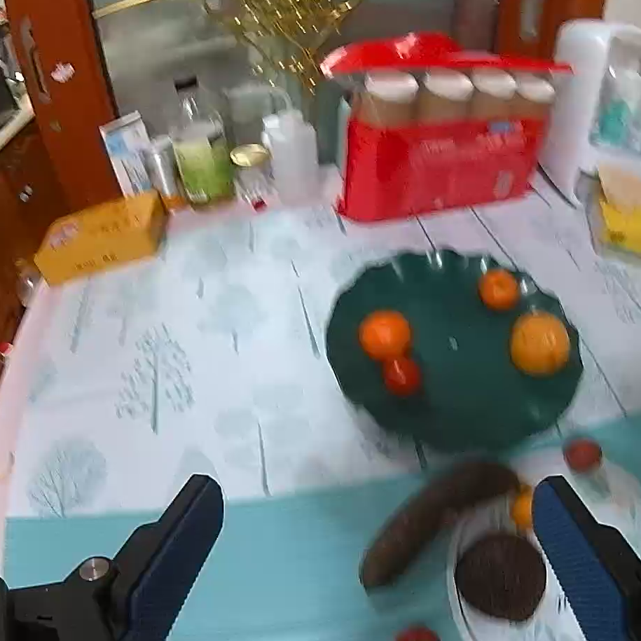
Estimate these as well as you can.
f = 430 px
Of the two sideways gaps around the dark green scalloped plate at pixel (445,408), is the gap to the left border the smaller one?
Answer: no
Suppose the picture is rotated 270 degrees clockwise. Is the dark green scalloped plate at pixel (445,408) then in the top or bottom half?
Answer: top
